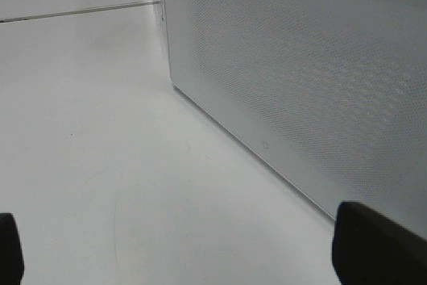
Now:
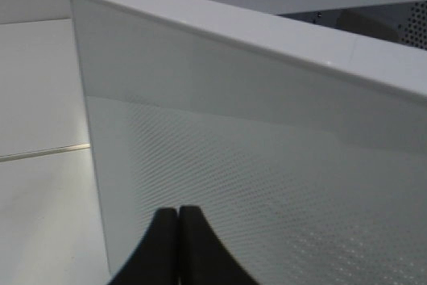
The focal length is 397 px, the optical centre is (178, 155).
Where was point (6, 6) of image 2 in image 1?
out of view
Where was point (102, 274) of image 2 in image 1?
[167, 84]
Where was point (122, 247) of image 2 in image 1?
[181, 57]
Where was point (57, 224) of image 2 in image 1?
[135, 54]
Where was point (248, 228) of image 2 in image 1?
[252, 21]
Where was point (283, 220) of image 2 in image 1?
[268, 11]
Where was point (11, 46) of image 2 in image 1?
out of view
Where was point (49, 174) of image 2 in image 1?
[126, 22]
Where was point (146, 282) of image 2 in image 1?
on the gripper
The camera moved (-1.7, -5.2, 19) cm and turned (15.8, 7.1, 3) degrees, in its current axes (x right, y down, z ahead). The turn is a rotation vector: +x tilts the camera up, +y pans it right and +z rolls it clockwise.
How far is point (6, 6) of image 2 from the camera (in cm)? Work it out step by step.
In image 1: out of view, so can't triangulate
Estimated depth ≈ 89.9 cm
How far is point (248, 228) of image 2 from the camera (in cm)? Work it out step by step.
In image 1: (252, 21)
Lens distortion: small
With the camera's turn undone = (252, 21) rotated by (-15.8, -7.1, -3) degrees = (195, 134)
Disparity in y = 134 - 228 = -94 px
Pixels from centre = 134 - 155 = -21 px
Depth = (focal length × move down - pixels from centre × move ahead) / disparity = (397 × (-5.2) - (-21) × 19) / (-94) = (-2064.4 - (-399)) / (-94) = -1665.4 / (-94) = 17.7 cm
